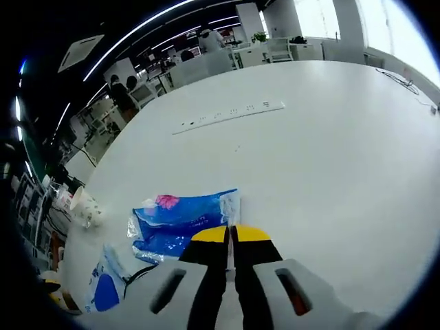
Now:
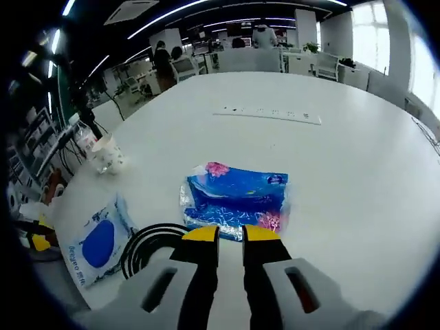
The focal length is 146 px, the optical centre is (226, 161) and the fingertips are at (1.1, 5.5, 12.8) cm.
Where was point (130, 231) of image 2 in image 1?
[123, 280]
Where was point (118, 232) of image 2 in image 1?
[116, 282]
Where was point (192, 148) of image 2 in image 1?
[160, 177]
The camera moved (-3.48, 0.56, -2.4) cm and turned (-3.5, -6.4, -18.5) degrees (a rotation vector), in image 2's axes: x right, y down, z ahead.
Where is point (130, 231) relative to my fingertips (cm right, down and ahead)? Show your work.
In image 1: (123, 280)
Lens distortion: too large to triangulate
Depth by eye ≈ 17.0 cm
Right of the camera ≈ -14.8 cm
Down from the camera ≈ 10.9 cm
From the fingertips = (right, down, depth) - fingertips = (-14.8, 10.9, 17.0) - (1.1, 5.5, 12.8) = (-15.9, 5.4, 4.2) cm
Between the fingers? no
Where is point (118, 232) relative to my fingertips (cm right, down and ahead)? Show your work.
In image 1: (116, 282)
Lens distortion: too large to triangulate
Depth by eye ≈ 16.8 cm
Right of the camera ≈ -17.7 cm
Down from the camera ≈ 11.6 cm
From the fingertips = (right, down, depth) - fingertips = (-17.7, 11.6, 16.8) - (1.1, 5.5, 12.8) = (-18.8, 6.1, 4.0) cm
Between the fingers? no
